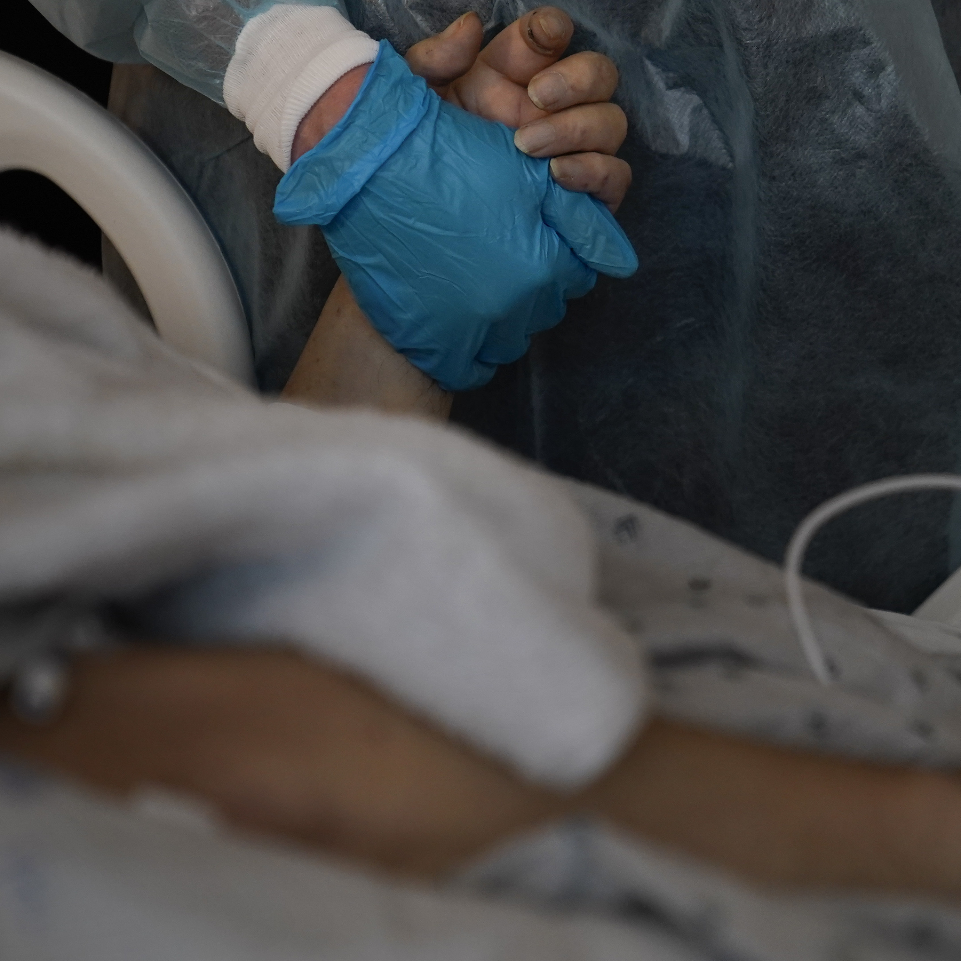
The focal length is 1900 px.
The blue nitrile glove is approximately 4 in in width.
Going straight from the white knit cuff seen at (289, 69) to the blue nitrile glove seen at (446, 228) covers 4 in.
